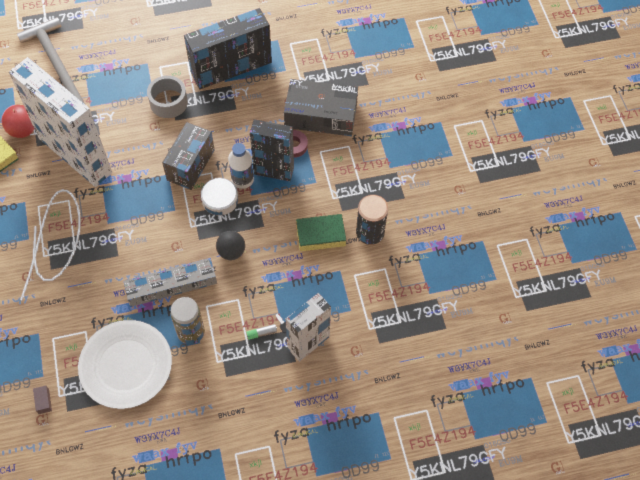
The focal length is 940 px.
### How far back from the lens is the plate @ (124, 364)?
About 2.01 metres.

### What's the camera's distance to the can @ (371, 219)?
The depth is 2.04 metres.

### In this picture, how far from the camera is the box @ (170, 282)?
I'd estimate 2.06 metres.

### what depth is the spot at pixel (412, 327) at
About 2.06 metres.

### Estimate how far the box @ (170, 282) lies from the plate @ (124, 364) in the physical scene.
Close to 0.20 metres.

### What's the depth to the battery @ (261, 331)?
Estimated at 2.03 metres.

